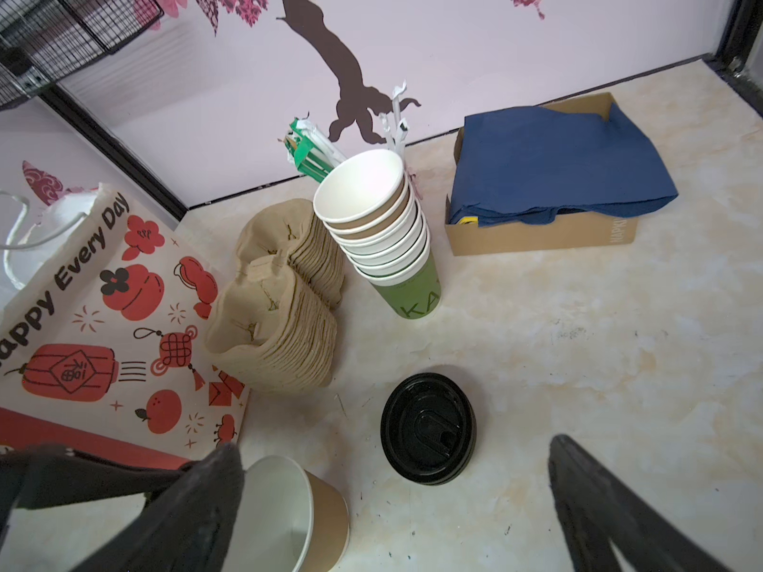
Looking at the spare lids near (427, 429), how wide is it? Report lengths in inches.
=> 3.7 inches
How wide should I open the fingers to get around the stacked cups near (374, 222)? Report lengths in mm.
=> 83 millimeters
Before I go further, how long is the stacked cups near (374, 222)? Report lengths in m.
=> 0.180 meters
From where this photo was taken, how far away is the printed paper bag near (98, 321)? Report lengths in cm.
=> 29.8 centimeters
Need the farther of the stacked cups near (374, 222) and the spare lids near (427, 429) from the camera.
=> the spare lids
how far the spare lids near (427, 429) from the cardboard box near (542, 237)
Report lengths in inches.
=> 9.5 inches
